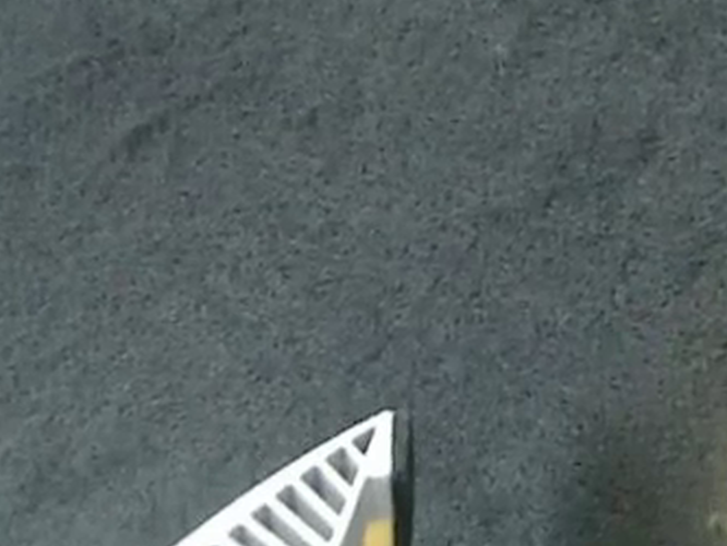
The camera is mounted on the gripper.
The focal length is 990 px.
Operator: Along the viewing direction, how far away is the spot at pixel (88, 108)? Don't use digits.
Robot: Nineteen centimetres.
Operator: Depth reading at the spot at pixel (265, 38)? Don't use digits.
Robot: Eighteen centimetres.
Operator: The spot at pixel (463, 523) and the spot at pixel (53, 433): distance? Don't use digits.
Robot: Seven centimetres.
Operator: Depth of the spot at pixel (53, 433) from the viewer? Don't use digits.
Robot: Eighteen centimetres.
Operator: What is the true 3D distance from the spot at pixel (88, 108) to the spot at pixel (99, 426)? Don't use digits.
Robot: Six centimetres.
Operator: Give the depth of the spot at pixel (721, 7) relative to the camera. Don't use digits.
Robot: Sixteen centimetres.
